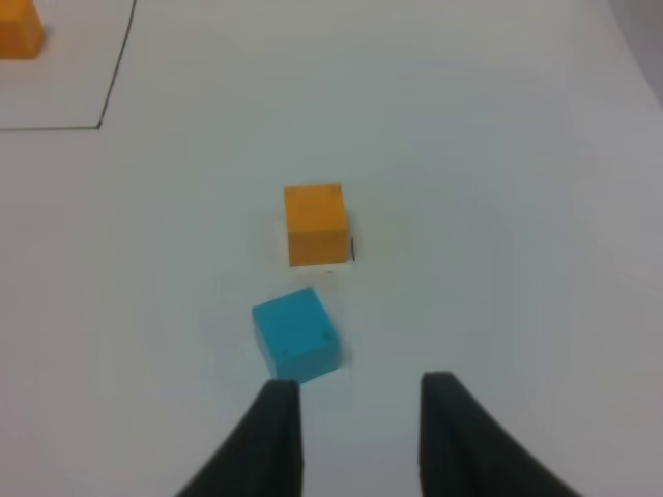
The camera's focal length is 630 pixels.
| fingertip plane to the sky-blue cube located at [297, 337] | 0.220 metres |
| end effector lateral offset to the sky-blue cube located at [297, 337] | left 0.017 metres |
